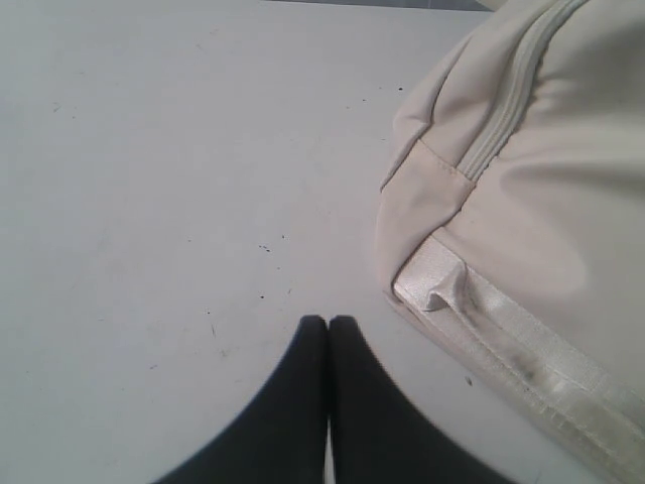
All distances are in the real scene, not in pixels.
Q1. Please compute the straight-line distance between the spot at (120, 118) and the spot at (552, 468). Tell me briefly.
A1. Best guess: 382mm.

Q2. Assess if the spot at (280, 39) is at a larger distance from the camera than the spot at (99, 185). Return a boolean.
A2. True

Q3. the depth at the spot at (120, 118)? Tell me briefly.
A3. 412mm.

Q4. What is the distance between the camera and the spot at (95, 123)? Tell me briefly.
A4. Close to 406mm.

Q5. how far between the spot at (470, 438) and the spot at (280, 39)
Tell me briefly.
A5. Approximately 460mm.

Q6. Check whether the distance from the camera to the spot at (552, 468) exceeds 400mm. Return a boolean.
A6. False

